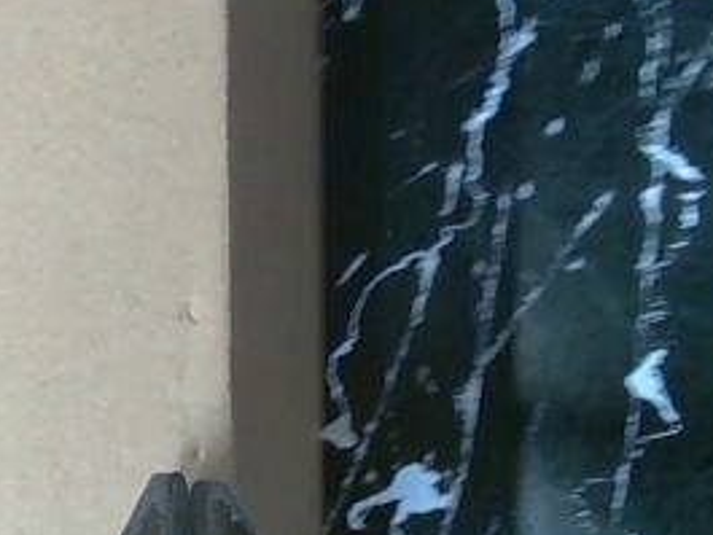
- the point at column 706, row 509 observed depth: 17.6 cm.
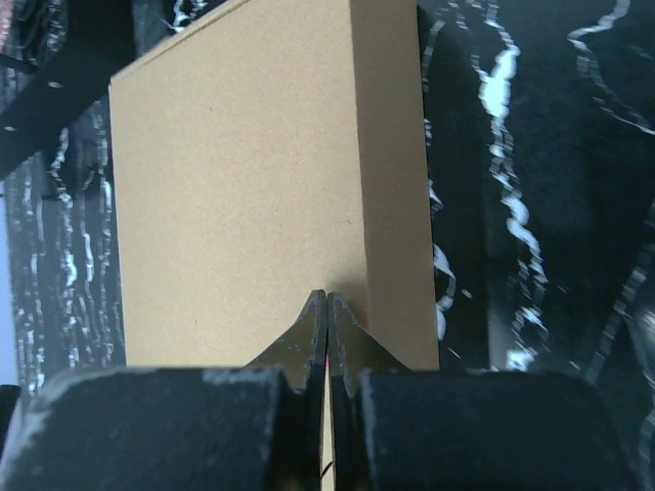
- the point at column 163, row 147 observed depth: 21.5 cm.
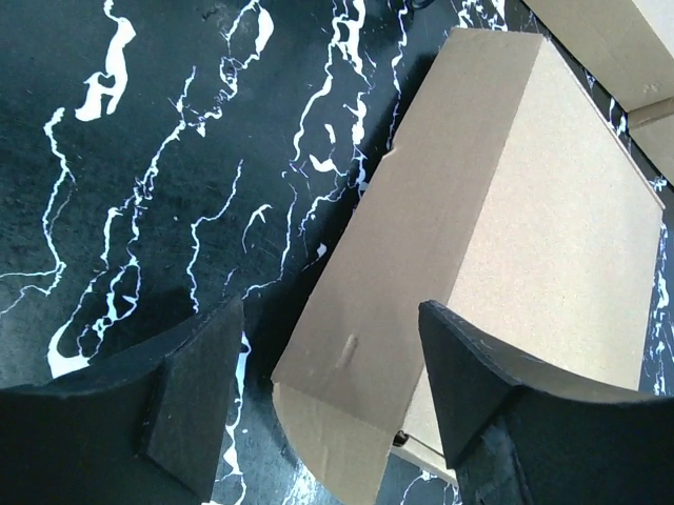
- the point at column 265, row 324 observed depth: 19.9 cm.
